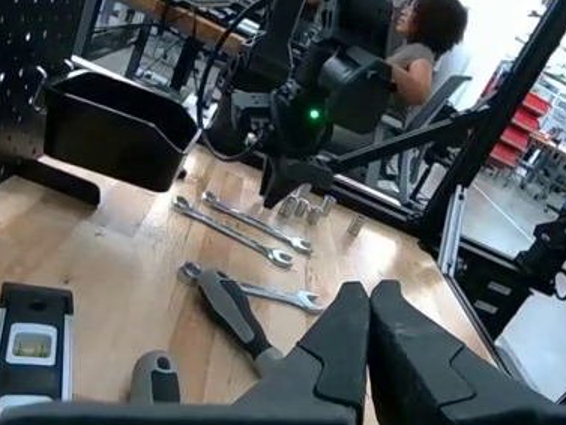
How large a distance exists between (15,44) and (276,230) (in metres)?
0.320

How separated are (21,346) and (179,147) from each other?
22.5 cm

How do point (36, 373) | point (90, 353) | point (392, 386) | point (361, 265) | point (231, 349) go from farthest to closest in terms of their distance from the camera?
1. point (361, 265)
2. point (231, 349)
3. point (90, 353)
4. point (36, 373)
5. point (392, 386)

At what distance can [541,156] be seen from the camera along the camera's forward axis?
4168 mm

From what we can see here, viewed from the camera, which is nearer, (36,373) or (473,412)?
(473,412)

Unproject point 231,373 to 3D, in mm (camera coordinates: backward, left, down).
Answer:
(-345, 35, 113)

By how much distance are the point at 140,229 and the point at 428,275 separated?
406 mm

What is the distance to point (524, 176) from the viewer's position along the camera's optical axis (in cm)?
422.3

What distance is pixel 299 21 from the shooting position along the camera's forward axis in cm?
67.9

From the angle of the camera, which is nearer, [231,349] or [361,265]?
[231,349]

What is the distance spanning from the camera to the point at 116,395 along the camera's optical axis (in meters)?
0.290

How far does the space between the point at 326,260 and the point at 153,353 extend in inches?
12.28

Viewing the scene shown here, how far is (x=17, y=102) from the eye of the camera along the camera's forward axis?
40.0cm

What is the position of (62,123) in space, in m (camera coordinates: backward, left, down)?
(-0.396, 0.171, -0.069)

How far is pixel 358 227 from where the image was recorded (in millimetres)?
704

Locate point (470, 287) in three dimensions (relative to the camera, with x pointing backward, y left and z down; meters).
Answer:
(-0.838, -0.336, 0.134)

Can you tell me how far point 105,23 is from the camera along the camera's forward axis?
8.483 feet

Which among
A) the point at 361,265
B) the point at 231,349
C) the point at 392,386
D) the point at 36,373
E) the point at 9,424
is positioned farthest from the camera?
the point at 361,265

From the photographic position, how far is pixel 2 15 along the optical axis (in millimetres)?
334

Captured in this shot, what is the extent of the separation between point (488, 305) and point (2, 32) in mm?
809

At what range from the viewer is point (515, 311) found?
33.58 inches

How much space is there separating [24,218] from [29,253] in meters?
0.047

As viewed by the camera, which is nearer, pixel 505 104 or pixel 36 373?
pixel 36 373
